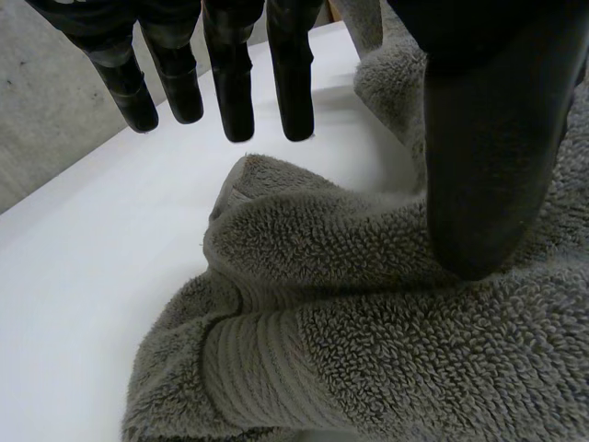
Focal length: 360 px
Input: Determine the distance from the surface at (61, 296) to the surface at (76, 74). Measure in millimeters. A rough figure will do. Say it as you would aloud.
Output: five hundred ten millimetres
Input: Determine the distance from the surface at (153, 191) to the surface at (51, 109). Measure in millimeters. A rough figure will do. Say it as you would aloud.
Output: three hundred fifty-nine millimetres
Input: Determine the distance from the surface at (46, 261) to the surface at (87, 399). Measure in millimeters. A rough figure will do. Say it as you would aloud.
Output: two hundred twenty-three millimetres
